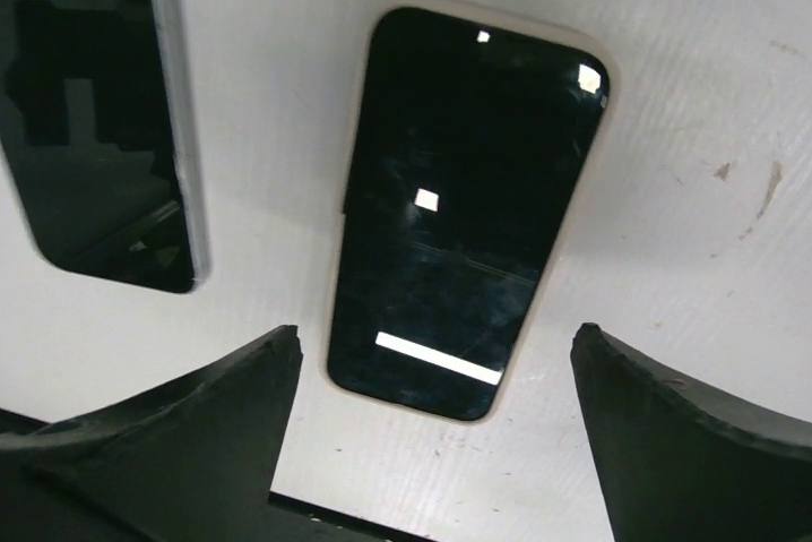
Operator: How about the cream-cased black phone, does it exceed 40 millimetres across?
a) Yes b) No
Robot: a)
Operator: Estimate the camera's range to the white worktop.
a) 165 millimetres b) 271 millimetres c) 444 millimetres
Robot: a)
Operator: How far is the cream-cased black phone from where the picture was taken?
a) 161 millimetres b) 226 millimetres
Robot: a)
